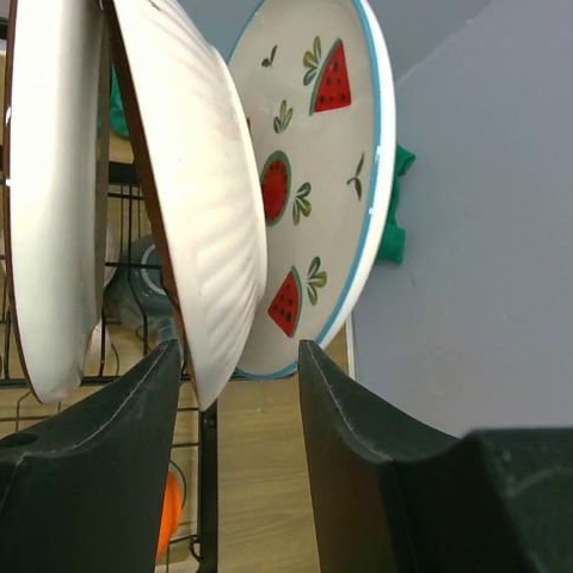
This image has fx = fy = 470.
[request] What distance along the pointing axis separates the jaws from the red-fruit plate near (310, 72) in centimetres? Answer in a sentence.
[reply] Along the tool axis, the red-fruit plate near (310, 72) sits beyond the tool tip by 14.8 centimetres.
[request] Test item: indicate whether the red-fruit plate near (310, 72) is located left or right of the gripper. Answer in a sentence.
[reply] Relative to my fingers, the red-fruit plate near (310, 72) is on my right.
